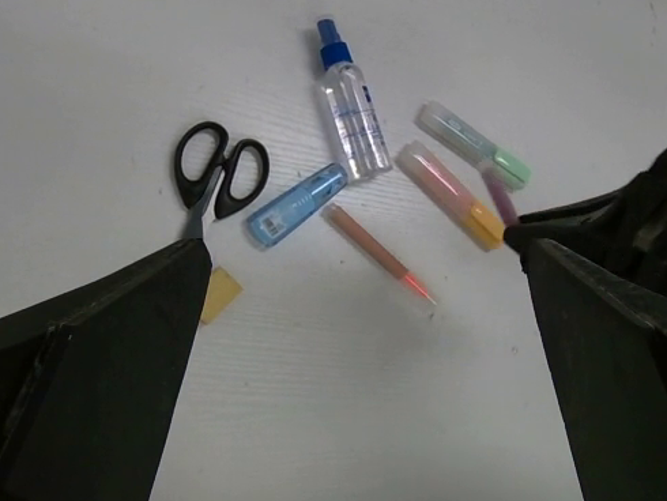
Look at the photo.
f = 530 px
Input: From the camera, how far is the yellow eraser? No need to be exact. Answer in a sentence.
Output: From where the picture was taken, the yellow eraser is about 35 cm away.
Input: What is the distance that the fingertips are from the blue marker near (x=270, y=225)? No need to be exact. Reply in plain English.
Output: Distance from the fingertips to the blue marker near (x=270, y=225): 23 cm.
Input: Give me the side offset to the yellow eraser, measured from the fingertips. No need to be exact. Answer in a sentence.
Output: To line the gripper up with the yellow eraser, it needs to move 10 cm to the left.
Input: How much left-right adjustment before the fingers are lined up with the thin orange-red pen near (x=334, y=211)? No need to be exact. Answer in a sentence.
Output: The sideways correction needed to align the end effector with the thin orange-red pen is 3 cm to the left.
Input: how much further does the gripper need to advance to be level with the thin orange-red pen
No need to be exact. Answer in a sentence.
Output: In the gripper's forward direction, the gap from the tips to the thin orange-red pen measures 16 cm.
